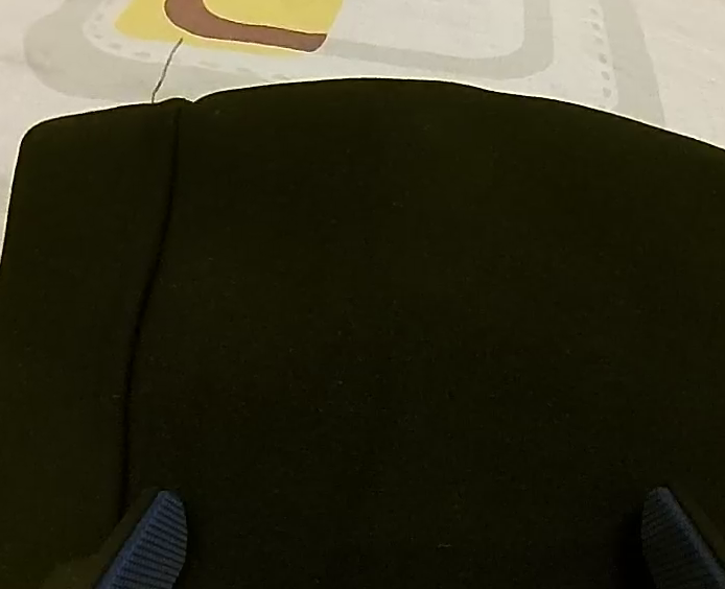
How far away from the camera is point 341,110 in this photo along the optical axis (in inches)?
6.04

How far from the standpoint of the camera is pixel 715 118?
21.8 cm

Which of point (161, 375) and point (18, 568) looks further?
point (161, 375)

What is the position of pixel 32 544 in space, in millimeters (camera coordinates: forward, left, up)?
(101, 62, -45)

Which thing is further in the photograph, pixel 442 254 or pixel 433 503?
pixel 442 254

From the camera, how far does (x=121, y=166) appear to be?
144 mm

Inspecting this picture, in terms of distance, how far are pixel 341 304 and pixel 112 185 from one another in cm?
6.3

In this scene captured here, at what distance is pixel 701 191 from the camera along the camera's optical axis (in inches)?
6.09

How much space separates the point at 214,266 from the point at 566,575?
93 millimetres

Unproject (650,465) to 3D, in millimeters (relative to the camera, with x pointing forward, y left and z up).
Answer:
(115, -57, -34)

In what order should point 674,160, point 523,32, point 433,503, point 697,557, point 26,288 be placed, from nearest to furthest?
point 697,557, point 433,503, point 26,288, point 674,160, point 523,32

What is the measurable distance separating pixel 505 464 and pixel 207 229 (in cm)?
7.9

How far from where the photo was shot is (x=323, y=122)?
0.151 meters

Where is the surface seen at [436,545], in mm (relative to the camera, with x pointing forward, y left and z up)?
(105, -12, -44)

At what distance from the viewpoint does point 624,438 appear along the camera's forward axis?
0.117 meters

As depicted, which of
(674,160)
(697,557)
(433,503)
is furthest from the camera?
(674,160)

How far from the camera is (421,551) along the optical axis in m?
0.105

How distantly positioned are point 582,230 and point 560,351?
33 mm

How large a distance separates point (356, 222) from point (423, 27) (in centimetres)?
12.7

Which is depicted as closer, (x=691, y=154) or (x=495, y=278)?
(x=495, y=278)

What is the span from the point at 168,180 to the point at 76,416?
2.29 inches

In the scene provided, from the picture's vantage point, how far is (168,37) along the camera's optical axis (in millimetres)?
215

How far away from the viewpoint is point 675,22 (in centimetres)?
26.0
